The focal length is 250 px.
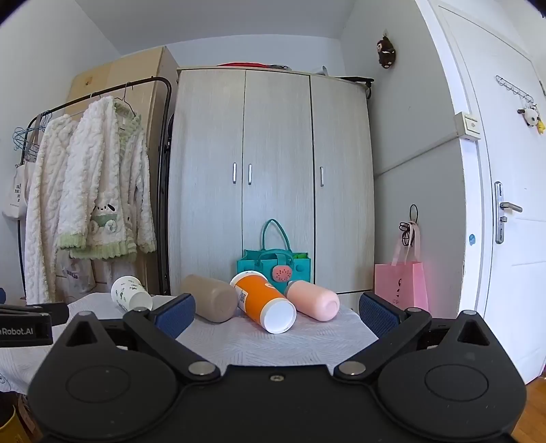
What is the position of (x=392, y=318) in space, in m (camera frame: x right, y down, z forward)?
(0.048, 0.033, 0.093)

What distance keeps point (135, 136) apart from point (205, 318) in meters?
0.927

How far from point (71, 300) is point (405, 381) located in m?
1.669

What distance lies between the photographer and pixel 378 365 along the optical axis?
0.187 ft

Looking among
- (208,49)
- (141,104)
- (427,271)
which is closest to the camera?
(427,271)

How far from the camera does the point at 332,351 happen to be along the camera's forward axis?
32.4 cm

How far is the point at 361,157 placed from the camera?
4.134 ft

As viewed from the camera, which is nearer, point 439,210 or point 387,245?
point 439,210

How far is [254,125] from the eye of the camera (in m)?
1.151

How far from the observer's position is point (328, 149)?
1223 mm

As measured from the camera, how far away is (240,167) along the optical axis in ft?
3.770

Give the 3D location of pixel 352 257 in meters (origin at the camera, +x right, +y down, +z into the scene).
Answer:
(0.398, 0.103, 1.269)

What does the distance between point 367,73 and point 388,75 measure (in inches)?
11.48

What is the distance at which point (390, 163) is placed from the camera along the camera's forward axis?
3.750 feet

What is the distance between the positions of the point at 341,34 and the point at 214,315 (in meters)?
2.351

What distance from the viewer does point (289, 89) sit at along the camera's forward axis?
46.19 inches

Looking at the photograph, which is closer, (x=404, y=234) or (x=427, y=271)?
(x=427, y=271)
